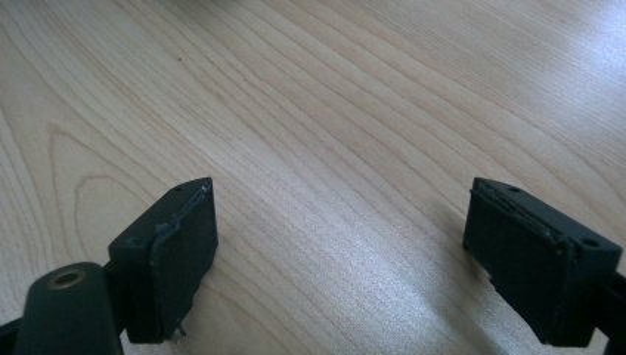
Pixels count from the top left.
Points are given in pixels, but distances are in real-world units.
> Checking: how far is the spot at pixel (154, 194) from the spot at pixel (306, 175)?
5.4 centimeters
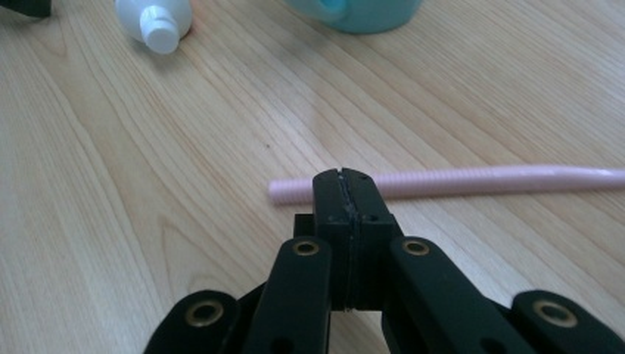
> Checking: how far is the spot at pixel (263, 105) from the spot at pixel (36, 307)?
13.1 centimeters
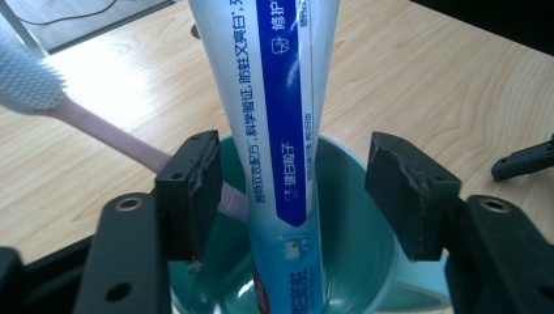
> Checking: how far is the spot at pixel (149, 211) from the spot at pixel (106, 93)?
26.7 centimeters
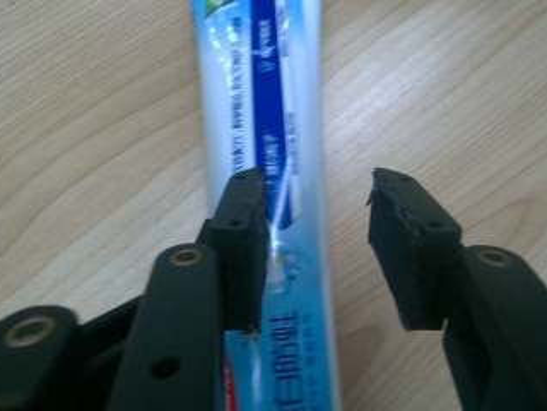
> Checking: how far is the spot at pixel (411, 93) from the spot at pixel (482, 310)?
11.8 centimeters
